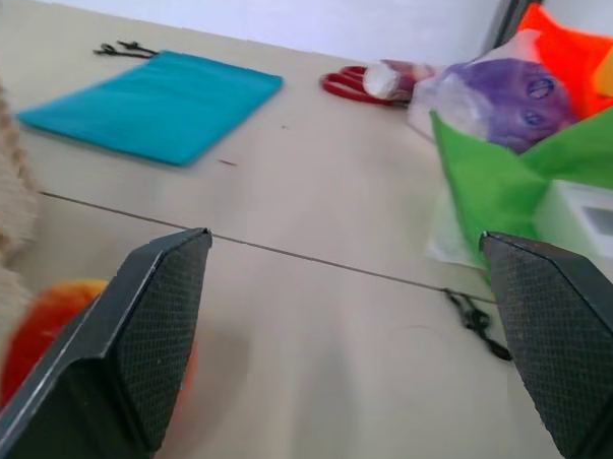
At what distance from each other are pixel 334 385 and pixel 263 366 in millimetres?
32

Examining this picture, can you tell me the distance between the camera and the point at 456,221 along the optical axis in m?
0.28

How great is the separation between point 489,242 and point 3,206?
219mm

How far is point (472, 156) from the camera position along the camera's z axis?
0.28 metres

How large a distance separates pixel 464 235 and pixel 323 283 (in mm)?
110

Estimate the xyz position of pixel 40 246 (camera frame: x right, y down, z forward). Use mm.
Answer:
(-147, 9, 220)

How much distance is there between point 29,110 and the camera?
13.70 inches

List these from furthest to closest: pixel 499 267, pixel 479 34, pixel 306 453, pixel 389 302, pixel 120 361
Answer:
1. pixel 479 34
2. pixel 389 302
3. pixel 306 453
4. pixel 499 267
5. pixel 120 361

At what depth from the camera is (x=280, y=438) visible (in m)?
0.15

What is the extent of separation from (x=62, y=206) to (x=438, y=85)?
314 mm

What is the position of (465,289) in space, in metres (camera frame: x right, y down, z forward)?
(0.092, 0.035, 0.232)

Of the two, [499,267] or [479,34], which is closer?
[499,267]

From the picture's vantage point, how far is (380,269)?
0.784 ft

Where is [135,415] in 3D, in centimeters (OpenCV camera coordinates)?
(-2.7, 2.9, 6.3)

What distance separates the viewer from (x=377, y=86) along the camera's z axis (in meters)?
0.42

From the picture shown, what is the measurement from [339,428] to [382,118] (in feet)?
1.16

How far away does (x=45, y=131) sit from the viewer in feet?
1.07

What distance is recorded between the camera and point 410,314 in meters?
0.21

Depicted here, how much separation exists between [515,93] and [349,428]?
339mm

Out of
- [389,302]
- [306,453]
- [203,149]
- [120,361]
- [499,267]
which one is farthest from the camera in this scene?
[203,149]

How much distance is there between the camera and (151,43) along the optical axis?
56.2 cm

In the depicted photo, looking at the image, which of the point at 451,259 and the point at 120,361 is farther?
the point at 451,259

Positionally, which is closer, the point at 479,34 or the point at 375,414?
the point at 375,414
